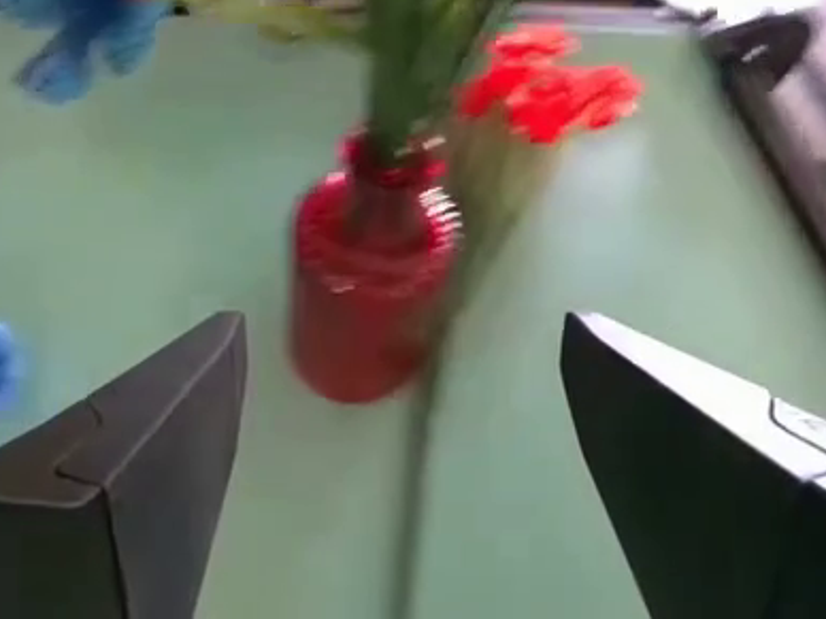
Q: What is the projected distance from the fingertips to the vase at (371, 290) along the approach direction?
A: about 10.4 centimetres
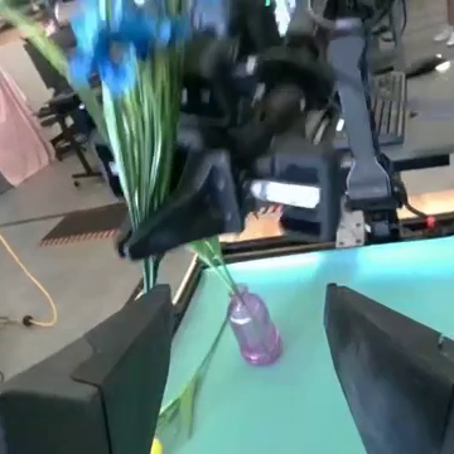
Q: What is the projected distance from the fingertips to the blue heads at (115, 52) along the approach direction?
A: about 10.0 centimetres
